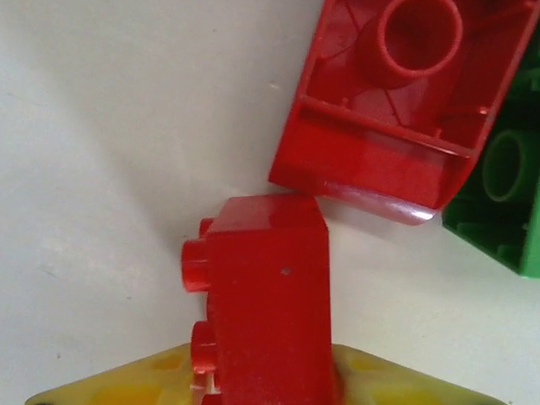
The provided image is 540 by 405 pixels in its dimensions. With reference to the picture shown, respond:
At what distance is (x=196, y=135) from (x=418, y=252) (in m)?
0.058

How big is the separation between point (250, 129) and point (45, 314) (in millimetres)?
69

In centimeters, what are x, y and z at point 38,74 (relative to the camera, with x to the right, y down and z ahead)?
(-5.1, -2.8, 8.8)

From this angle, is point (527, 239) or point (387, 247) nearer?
point (527, 239)

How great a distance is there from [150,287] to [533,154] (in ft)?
0.273

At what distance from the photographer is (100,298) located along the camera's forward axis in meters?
0.098

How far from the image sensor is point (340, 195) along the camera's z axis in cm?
7.8

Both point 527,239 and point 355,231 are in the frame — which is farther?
point 355,231

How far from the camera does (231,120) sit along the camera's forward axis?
8.9cm

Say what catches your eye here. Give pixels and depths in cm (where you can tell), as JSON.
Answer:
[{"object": "upturned red brick", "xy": [409, 85]}, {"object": "green brick", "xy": [537, 203], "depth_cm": 6.0}]

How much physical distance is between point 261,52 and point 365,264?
0.053 m

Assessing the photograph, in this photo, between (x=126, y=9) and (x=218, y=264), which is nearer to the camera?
(x=218, y=264)

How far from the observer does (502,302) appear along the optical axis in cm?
9.6

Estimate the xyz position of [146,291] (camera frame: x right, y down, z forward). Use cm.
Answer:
(-3.0, 2.2, 9.8)

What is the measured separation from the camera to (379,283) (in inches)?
3.78

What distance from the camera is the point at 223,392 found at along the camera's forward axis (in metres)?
0.066

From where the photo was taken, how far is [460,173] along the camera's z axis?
6.8 centimetres

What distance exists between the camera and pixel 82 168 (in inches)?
3.62
